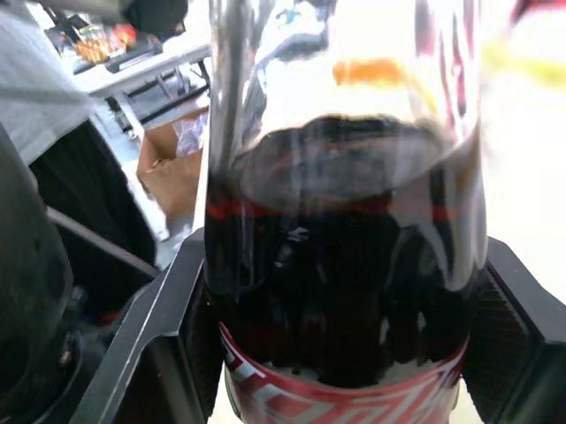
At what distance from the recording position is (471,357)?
6.7 centimetres

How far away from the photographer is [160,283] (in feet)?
0.215

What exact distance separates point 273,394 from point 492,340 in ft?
0.132

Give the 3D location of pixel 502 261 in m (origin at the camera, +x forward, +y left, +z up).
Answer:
(0.068, -0.044, -0.010)

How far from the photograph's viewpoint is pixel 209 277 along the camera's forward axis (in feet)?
0.203

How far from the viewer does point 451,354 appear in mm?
61

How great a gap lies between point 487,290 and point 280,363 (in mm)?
41

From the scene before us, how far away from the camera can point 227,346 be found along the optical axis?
0.064m

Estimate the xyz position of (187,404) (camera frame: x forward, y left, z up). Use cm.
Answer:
(6.1, 1.6, -3.4)

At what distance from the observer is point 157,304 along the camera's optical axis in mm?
61

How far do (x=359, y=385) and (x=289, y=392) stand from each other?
0.46 inches

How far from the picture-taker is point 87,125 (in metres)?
0.755

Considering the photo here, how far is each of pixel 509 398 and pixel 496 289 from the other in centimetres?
1.8

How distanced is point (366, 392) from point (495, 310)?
0.028m

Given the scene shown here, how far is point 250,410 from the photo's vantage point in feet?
0.215

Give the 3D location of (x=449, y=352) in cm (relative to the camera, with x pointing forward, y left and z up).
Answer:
(6.1, -3.0, -2.5)

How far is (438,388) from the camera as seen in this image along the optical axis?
62 mm

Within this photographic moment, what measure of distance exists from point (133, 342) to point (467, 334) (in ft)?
0.191
